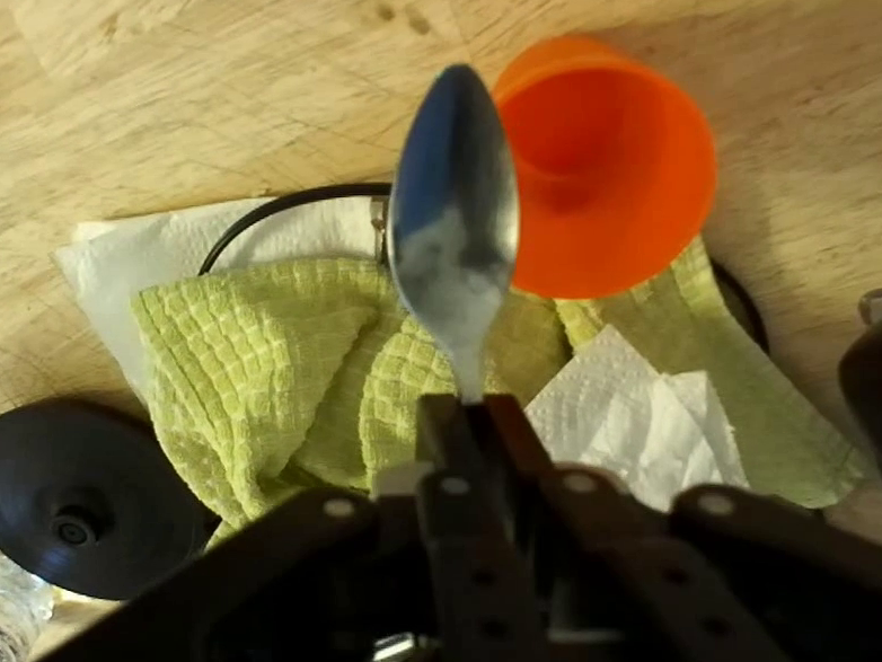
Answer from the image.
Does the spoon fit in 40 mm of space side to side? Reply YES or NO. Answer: YES
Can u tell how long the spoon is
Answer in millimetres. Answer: I make the spoon about 55 mm.
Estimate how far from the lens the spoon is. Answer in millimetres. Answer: It's 151 mm away.
